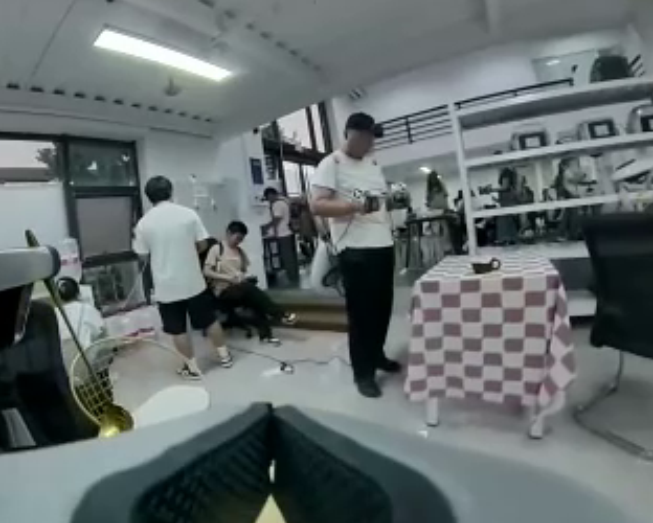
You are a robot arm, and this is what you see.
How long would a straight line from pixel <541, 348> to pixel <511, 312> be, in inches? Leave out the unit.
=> 8.0
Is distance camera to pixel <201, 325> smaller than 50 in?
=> no
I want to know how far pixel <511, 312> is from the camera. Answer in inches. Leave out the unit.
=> 51.5
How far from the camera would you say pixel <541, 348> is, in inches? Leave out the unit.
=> 49.7
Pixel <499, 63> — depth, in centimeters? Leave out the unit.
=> 663.6
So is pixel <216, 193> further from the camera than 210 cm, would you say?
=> yes
